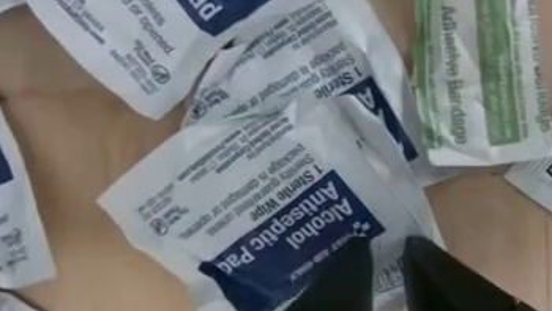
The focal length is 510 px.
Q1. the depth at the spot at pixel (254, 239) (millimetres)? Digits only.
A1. 108

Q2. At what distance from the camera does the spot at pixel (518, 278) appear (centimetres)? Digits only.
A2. 10.3

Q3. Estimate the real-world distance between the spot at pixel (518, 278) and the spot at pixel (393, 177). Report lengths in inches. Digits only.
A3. 1.4

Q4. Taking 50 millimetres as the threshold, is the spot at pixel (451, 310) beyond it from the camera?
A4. yep

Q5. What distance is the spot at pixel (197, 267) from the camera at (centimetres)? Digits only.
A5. 11.2

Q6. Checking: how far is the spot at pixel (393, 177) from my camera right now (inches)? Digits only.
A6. 4.0

